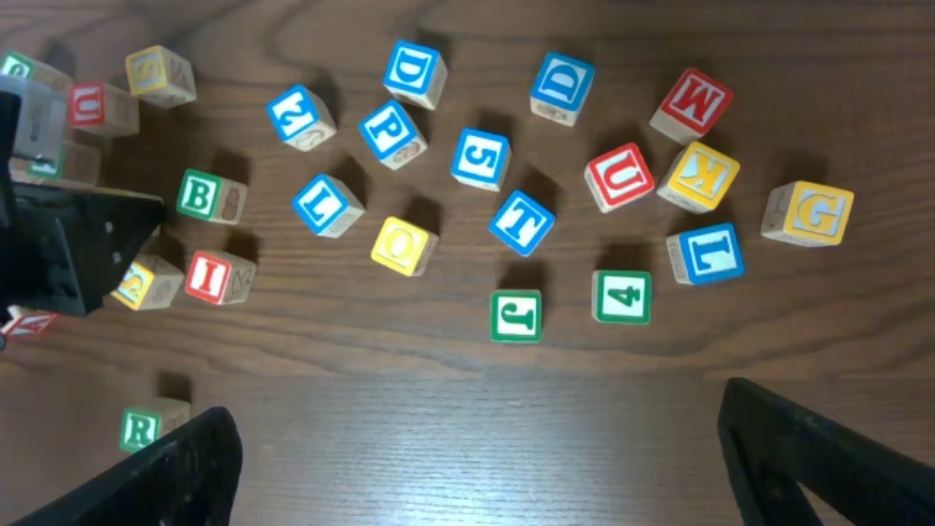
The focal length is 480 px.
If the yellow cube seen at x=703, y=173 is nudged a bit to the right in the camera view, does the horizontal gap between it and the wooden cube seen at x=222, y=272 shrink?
no

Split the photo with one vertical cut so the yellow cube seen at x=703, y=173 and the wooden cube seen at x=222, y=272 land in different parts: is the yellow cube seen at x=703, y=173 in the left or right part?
right

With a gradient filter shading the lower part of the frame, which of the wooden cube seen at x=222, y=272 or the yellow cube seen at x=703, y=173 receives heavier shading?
the wooden cube

